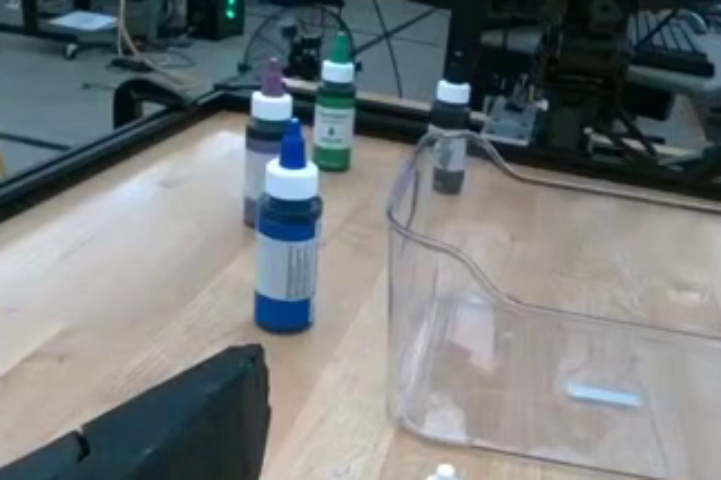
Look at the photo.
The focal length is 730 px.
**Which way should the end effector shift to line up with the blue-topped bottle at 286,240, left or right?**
left

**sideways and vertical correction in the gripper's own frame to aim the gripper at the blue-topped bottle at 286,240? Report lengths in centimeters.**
left 9.0 centimeters / down 7.8 centimeters

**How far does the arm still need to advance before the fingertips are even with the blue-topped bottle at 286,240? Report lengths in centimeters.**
25.5 centimeters

